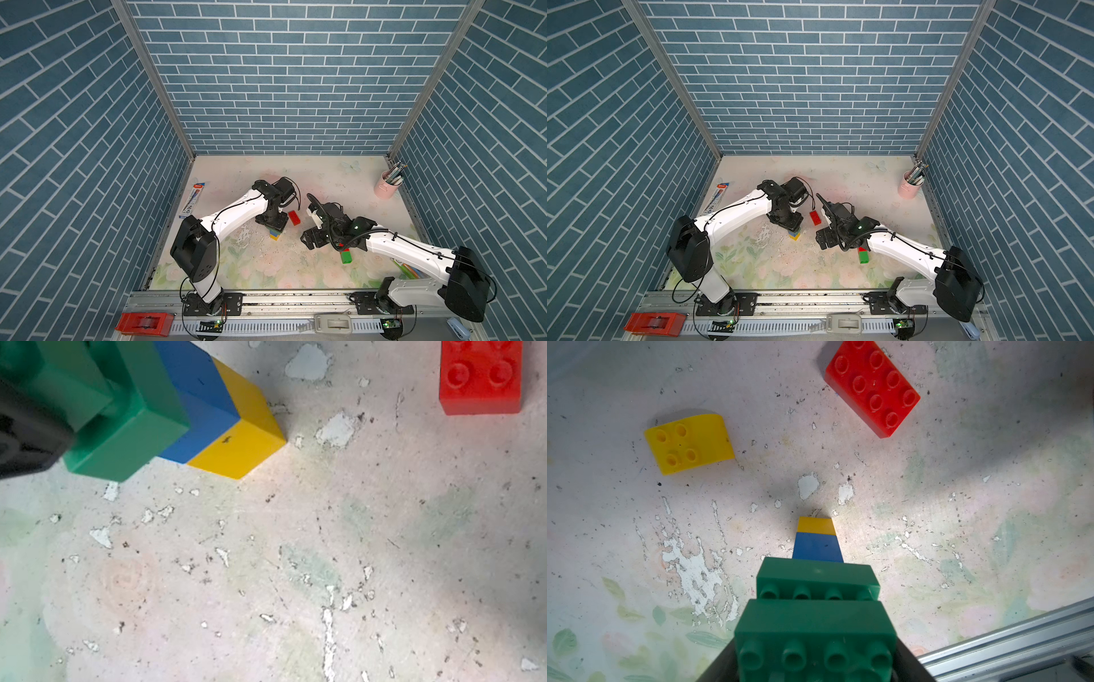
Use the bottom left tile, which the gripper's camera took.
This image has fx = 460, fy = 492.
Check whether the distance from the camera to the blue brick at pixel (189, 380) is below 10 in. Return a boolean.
true
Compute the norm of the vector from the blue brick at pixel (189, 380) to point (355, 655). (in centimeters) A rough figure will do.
12
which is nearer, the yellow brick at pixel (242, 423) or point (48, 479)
yellow brick at pixel (242, 423)
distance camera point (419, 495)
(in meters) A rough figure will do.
0.19
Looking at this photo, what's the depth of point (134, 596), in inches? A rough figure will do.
10
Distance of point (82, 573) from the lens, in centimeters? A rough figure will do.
28
